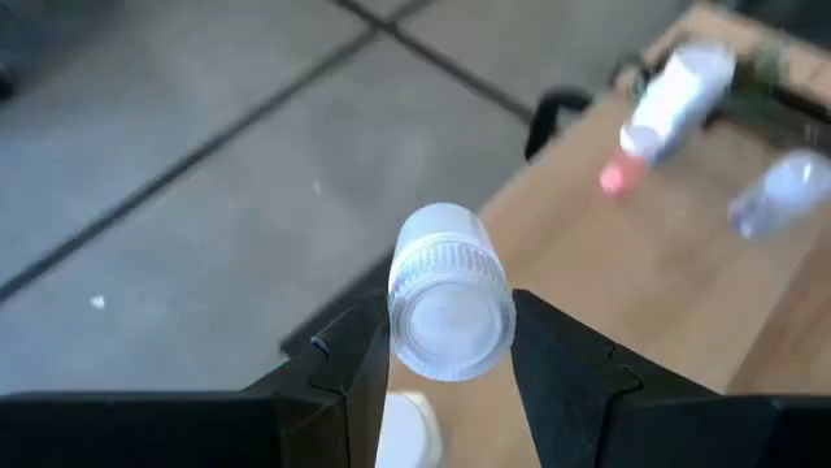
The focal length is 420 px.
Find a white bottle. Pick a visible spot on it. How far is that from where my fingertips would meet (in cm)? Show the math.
Where the fingertips would meet: pixel (457, 311), depth ≈ 11.0 cm
White bottle: pixel (446, 291), depth ≈ 9.7 cm
Ahead = object depth - fingertip depth = 9.7 - 11.0 = -1.3 cm
Right of the fingertips ≈ -0.4 cm
Down from the fingertips ≈ -0.7 cm
Distance = √(ahead² + right² + down²) = √((-1.3)² + (-0.4)² + (-0.7)²) = 1.5 cm
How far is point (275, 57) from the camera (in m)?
1.896
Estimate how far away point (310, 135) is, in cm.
166.0
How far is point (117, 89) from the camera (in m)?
1.881
